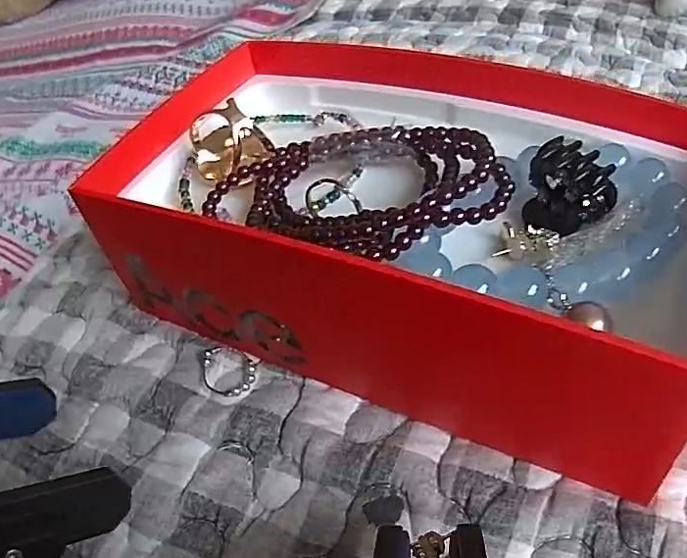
Tell me if the black hair clip at [573, 185] is nearer to the camera than 65mm.
no
what is distance of the point at [126, 216] to the camera
Measure in mm. Just the number.
163
Verify: the point at [563, 345] has smaller depth from the camera than the point at [205, 270].
yes
